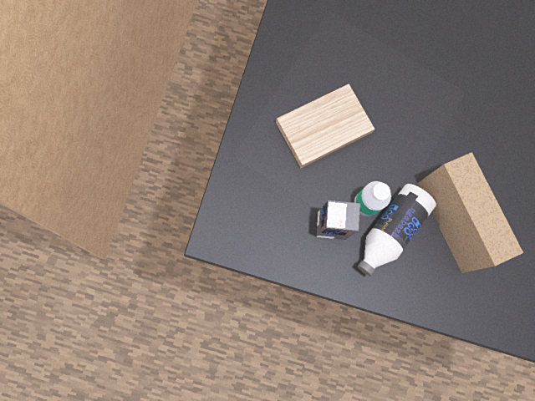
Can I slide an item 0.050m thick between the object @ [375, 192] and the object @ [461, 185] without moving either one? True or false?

true

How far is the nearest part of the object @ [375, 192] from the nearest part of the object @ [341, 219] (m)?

0.021m

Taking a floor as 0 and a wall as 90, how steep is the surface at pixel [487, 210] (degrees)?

0 degrees

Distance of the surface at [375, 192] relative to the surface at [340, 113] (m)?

0.199m

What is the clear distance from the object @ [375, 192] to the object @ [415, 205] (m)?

0.008m

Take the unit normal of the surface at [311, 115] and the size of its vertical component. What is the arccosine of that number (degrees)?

0 degrees

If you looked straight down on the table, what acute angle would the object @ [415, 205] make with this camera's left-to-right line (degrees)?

52 degrees

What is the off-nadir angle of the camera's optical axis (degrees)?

12 degrees

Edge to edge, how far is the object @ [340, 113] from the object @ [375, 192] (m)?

0.094m

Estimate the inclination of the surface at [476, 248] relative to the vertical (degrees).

0 degrees

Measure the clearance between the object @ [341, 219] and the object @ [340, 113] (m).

0.092m

